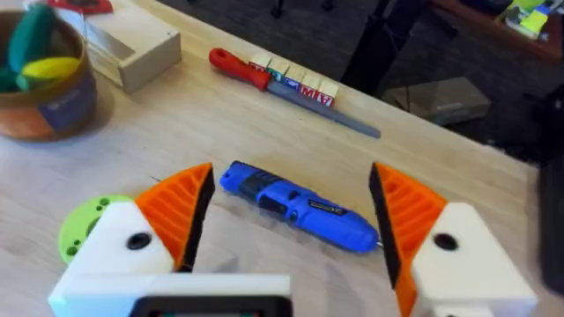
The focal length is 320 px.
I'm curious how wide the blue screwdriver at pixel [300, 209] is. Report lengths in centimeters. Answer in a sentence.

Measured across, the blue screwdriver at pixel [300, 209] comes to 4.7 centimeters.

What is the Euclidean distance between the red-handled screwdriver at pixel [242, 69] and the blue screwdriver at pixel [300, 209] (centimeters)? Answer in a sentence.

The actual distance between the red-handled screwdriver at pixel [242, 69] and the blue screwdriver at pixel [300, 209] is close to 25.7 centimeters.

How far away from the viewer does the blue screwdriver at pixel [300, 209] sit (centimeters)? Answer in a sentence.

The estimated depth of the blue screwdriver at pixel [300, 209] from the camera is 38.1 centimeters.

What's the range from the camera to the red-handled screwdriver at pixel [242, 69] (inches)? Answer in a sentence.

The estimated depth of the red-handled screwdriver at pixel [242, 69] from the camera is 20.3 inches.

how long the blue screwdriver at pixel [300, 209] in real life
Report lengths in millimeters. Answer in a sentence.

Based on the photo, the length of the blue screwdriver at pixel [300, 209] is estimated at 202 millimeters.

